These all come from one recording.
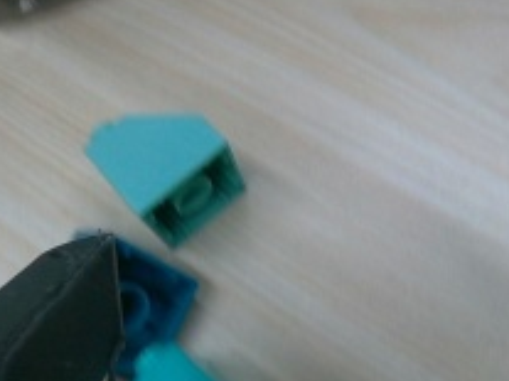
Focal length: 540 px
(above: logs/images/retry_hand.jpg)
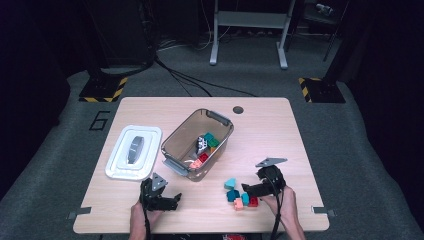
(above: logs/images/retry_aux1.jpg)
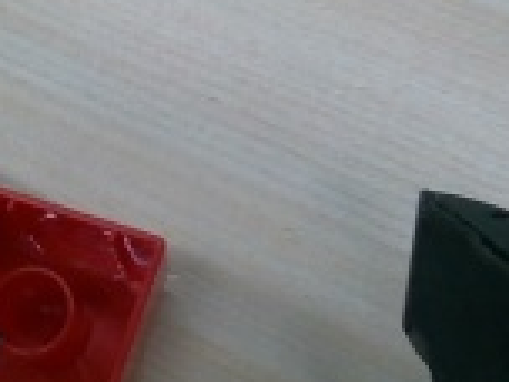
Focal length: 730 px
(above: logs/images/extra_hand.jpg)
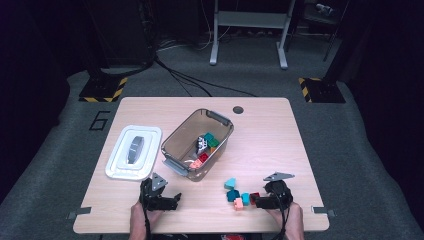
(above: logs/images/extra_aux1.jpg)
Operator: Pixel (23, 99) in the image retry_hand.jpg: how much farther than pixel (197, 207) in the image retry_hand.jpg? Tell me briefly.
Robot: About 0.043 meters further away.
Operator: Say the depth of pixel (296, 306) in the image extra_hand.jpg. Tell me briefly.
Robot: Approximately 0.127 meters.
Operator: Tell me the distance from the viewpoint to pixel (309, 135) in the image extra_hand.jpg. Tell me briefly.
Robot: 0.138 meters or so.
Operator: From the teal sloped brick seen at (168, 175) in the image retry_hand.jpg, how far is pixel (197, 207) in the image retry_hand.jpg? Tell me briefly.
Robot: 0.021 meters
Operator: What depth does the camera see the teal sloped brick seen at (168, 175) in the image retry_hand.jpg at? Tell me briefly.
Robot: Depth: 0.148 meters.
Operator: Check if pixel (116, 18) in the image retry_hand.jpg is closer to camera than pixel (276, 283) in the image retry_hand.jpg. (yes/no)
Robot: no
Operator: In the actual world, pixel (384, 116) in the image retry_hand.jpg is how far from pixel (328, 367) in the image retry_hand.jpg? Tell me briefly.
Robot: About 0.085 meters.
